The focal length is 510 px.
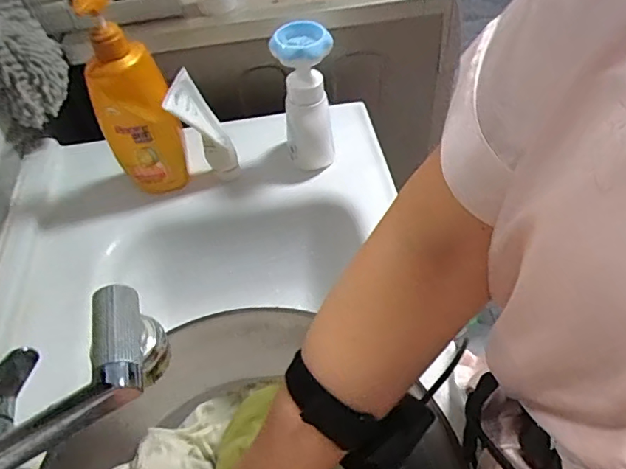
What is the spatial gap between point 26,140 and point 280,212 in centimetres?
36.0

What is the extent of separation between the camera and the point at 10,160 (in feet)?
2.192

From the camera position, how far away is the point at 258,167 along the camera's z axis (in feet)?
2.327

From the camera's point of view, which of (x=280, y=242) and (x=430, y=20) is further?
(x=430, y=20)

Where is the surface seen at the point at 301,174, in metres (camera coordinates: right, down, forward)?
(-0.016, -0.083, 0.710)

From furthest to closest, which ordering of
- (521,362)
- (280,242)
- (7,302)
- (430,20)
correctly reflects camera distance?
(430,20) → (280,242) → (7,302) → (521,362)

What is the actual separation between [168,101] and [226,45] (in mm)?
200

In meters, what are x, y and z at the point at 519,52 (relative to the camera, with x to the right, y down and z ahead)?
(0.093, -0.082, 0.231)

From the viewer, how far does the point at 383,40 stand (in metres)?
0.798

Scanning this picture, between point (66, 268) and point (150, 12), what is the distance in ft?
1.231

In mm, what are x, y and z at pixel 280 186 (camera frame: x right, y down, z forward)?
(-44, -65, 701)

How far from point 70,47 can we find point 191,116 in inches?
9.69

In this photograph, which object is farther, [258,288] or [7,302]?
[258,288]

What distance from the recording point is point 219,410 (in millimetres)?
550

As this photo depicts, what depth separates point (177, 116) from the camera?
0.615 metres

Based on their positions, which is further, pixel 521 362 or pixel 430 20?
pixel 430 20

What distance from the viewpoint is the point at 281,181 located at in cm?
70.6

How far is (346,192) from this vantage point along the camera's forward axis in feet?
2.328

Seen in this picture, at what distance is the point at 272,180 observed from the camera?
705mm

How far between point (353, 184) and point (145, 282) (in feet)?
1.014

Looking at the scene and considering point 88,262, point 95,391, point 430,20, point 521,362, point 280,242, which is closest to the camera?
point 521,362

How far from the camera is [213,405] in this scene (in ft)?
1.804

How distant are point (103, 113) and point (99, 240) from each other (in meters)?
0.165
